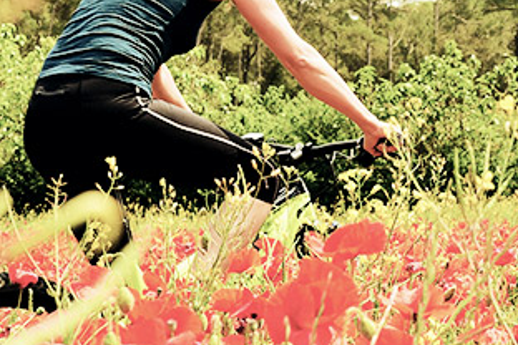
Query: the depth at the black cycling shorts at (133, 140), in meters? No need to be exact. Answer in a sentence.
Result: From where the picture was taken, the black cycling shorts at (133, 140) is about 3.14 m away.
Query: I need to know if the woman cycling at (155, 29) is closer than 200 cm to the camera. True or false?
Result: False.
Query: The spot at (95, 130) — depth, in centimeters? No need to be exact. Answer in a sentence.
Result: From the viewpoint of this photo, the spot at (95, 130) is 313 cm away.
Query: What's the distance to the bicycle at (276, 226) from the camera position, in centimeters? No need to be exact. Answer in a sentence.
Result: The depth of the bicycle at (276, 226) is 321 cm.
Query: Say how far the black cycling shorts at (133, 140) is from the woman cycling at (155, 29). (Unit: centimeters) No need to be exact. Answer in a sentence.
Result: distance from the black cycling shorts at (133, 140) to the woman cycling at (155, 29) is roughly 34 cm
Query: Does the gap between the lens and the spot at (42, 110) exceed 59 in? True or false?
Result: True.
